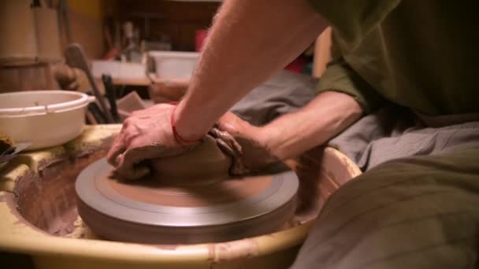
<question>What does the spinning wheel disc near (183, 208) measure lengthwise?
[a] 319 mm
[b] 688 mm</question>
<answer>a</answer>
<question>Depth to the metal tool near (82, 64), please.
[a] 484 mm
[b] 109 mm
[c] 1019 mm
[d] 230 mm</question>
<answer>c</answer>
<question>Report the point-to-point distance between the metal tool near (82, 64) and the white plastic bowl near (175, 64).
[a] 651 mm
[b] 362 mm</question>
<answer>a</answer>
